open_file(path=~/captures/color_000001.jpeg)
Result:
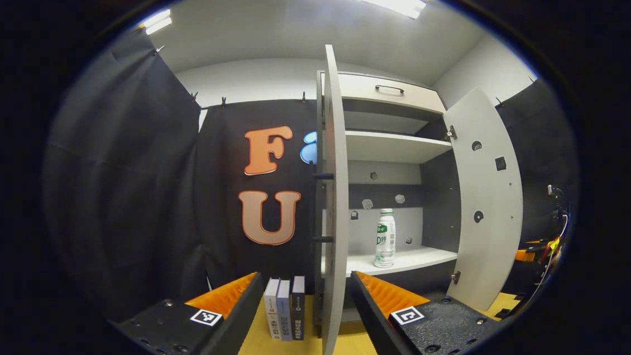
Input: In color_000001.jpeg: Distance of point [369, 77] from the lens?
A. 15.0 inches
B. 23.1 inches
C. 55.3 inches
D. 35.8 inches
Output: B
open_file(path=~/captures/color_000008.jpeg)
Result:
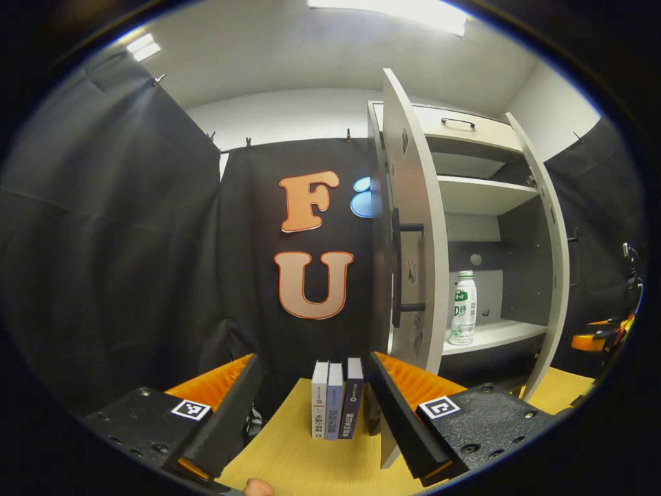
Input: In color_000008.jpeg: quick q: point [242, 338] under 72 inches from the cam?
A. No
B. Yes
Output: B
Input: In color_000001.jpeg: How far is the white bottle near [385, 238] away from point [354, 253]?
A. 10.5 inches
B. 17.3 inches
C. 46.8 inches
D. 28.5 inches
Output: A
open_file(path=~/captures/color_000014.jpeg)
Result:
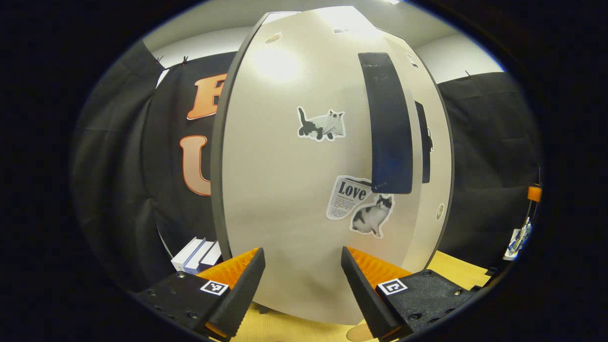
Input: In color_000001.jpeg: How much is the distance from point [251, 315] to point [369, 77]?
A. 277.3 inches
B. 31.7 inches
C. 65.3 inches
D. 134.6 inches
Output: B
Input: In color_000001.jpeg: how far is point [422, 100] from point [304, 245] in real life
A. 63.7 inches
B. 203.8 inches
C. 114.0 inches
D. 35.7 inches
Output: D
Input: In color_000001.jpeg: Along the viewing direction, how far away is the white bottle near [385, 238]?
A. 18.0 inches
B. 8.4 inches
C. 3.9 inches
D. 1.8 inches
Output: A
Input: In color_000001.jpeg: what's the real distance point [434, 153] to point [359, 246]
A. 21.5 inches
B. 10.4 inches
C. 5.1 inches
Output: A
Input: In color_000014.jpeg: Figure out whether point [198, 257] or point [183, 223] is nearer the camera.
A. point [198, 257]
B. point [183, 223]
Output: A
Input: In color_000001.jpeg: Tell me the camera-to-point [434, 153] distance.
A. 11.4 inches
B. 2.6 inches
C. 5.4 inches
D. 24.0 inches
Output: D
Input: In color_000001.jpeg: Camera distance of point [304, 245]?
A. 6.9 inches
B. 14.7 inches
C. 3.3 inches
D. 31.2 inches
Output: D
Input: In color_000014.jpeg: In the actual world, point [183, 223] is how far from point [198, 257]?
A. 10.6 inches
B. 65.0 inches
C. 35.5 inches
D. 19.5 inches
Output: D
